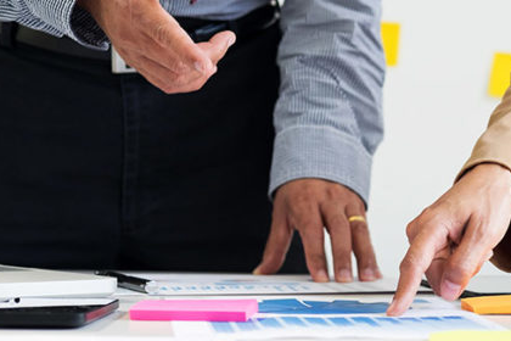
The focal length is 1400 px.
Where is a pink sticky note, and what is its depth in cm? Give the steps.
Position in the image: (195, 309)
Opposite edges: (128, 311), (258, 309)
Size in pixels = √((258 - 128)² + (311 - 309)²) = 130 px
Real size ≈ 9.3 cm
Depth = focal length · real size / size in pixels = 1400 · 9.3 / 130 = 100.2 cm
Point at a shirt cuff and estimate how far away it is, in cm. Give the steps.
Position in the image: (320, 158)
Opposite edges: (274, 151), (370, 167)
Size in pixels = √((370 - 274)² + (167 - 151)²) = 97 px
Real size ≈ 10.2 cm
Depth = focal length · real size / size in pixels = 1400 · 10.2 / 97 = 147.2 cm
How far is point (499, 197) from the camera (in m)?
1.15
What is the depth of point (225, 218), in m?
1.56
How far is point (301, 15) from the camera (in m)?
1.55
